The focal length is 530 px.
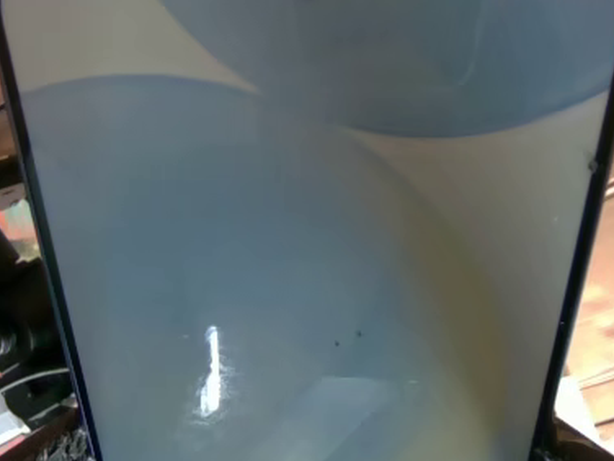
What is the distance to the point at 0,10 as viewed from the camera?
63mm

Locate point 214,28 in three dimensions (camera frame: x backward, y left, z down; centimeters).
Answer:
(-6.4, 1.1, -2.4)

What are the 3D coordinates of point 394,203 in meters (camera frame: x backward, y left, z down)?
(-0.070, -0.012, -0.004)

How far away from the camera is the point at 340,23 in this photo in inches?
2.47

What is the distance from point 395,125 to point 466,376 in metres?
0.039

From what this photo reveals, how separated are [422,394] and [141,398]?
4.4 centimetres

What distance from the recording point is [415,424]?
8.1 centimetres

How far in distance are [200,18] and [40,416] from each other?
1.497 ft

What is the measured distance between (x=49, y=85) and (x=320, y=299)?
44mm

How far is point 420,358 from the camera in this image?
0.078 m

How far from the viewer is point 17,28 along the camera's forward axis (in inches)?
2.53

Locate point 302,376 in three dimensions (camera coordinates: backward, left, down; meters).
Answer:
(-0.079, 0.001, 0.022)

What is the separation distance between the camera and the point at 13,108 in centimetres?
6.8

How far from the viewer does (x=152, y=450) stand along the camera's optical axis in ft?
0.283

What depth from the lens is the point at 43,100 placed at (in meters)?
0.067

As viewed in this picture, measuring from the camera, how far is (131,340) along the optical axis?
0.259ft

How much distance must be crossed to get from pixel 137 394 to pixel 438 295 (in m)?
0.049

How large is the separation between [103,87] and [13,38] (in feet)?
0.038

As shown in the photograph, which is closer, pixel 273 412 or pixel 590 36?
pixel 590 36
